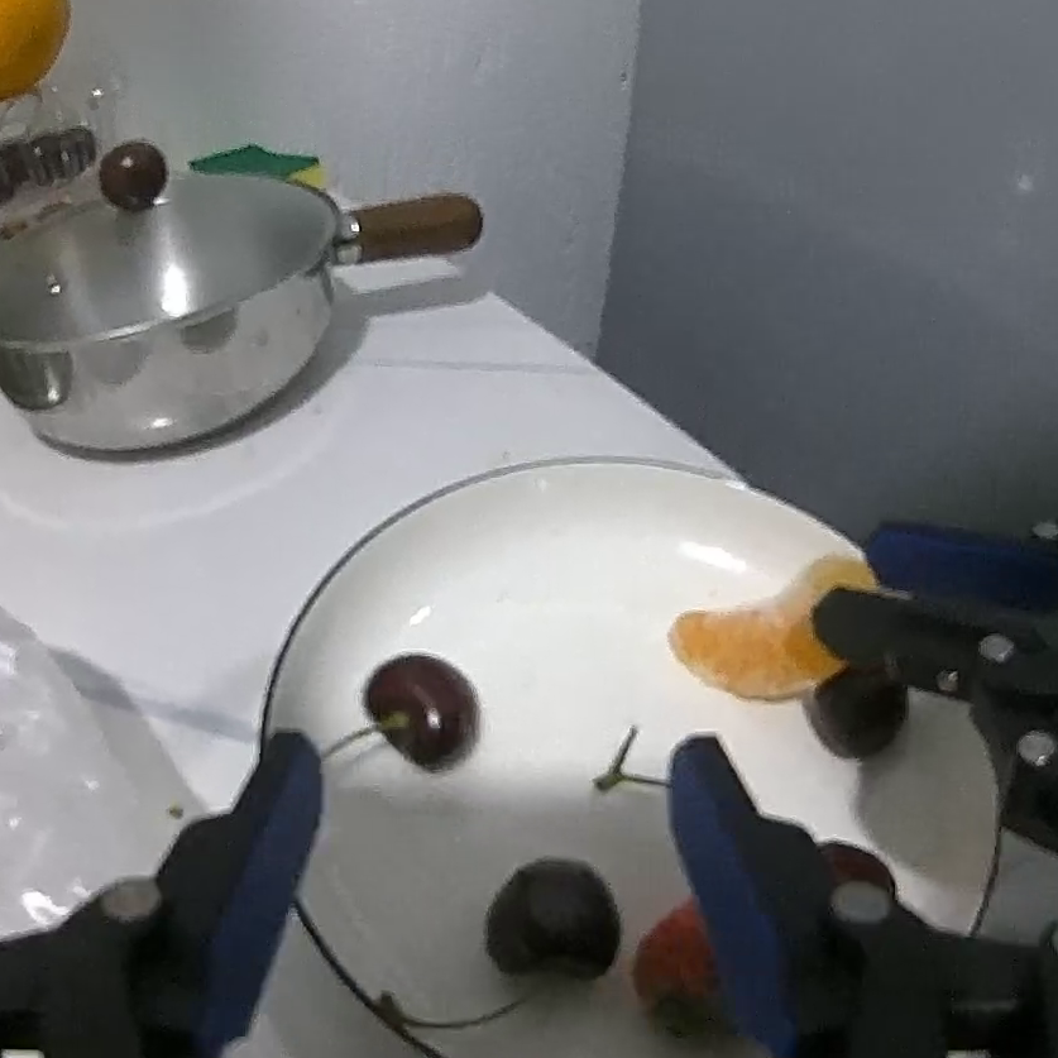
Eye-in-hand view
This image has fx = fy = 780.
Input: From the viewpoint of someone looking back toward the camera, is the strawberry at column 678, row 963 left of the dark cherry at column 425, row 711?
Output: yes
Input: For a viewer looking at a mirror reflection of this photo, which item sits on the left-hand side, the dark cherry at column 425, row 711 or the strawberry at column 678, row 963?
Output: the strawberry
